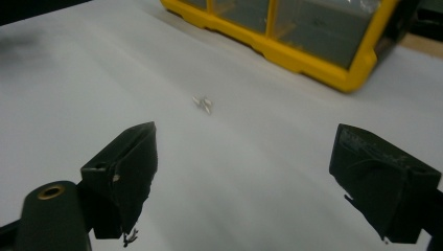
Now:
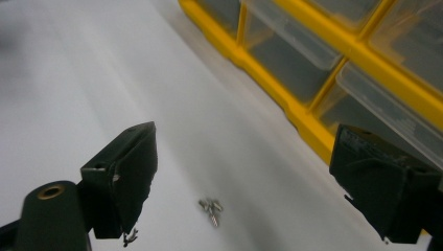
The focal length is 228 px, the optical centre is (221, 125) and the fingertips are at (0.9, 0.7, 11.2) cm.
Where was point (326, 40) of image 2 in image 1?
out of view
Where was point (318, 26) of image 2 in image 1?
out of view
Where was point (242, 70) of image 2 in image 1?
[216, 32]
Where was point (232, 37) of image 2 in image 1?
[204, 10]
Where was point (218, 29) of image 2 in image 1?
[192, 8]
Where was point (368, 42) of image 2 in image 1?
out of view
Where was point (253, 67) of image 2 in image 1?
[223, 24]
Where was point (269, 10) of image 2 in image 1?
out of view
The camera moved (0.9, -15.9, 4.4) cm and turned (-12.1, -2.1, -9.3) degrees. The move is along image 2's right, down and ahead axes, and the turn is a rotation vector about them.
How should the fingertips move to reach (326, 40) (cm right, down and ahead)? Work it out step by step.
In image 1: out of view, so can't triangulate
Estimated depth ≈ 17.5 cm
Right of the camera ≈ 8.2 cm
Down from the camera ≈ -6.6 cm
Offset = (right, down, depth) − fingertips = (8.2, -6.6, 17.5) − (0.9, 0.7, 11.2) = (7.3, -7.3, 6.3) cm
Would the fingertips close on that exact spot? no
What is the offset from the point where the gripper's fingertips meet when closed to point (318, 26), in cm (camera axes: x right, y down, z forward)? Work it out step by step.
In image 1: out of view, so can't triangulate
Estimated depth ≈ 17.6 cm
Right of the camera = (x − centre x) × depth ÷ focal length = (318 − 221) × 17.6 ÷ 228 = 7.5 cm
Down from the camera = (y − centre y) × depth ÷ focal length = (26 − 125) × 17.6 ÷ 228 = -7.6 cm
Offset = (right, down, depth) − fingertips = (7.5, -7.6, 17.6) − (0.9, 0.7, 11.2) = (6.6, -8.3, 6.4) cm
Would the fingertips close on that exact spot? no
